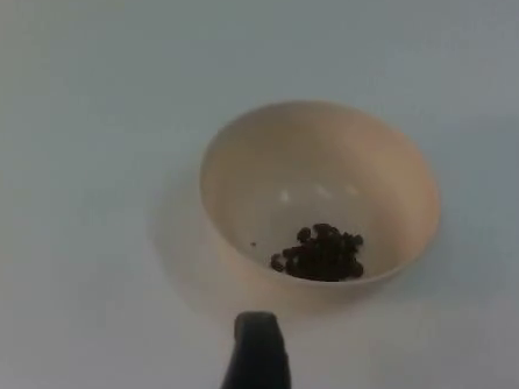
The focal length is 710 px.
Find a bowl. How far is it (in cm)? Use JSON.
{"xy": [320, 192], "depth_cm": 51.7}
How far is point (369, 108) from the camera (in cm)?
57.7
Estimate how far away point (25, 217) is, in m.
0.50
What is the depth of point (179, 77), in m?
0.60
